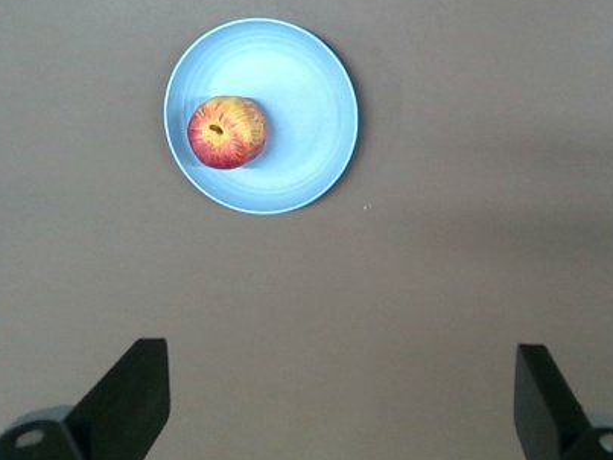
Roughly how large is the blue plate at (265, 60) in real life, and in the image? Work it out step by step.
Real span ≈ 20.0 cm
Edge pixels: (261, 19), (261, 214)
Span in the image = 214 − 19 = 195 px
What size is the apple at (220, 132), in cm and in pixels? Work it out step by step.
Real span ≈ 7.4 cm
Edge pixels: (187, 132), (265, 132)
Span in the image = 265 − 187 = 78 px
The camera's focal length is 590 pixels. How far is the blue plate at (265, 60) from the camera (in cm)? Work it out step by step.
Distance from the camera = focal length × real span / span in the image = 590 × 20.0 / 195 = 60.5 cm
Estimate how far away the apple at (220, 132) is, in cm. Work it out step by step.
Distance from the camera = focal length × real span / span in the image = 590 × 7.4 / 78 = 56.0 cm
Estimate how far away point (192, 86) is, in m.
0.608
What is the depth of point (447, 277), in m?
0.641
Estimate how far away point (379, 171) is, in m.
0.626
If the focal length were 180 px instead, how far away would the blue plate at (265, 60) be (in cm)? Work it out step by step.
Distance from the camera = focal length × real span / span in the image = 180 × 20.0 / 195 = 18.5 cm
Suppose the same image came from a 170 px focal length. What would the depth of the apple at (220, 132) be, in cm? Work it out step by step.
Distance from the camera = focal length × real span / span in the image = 170 × 7.4 / 78 = 16.1 cm
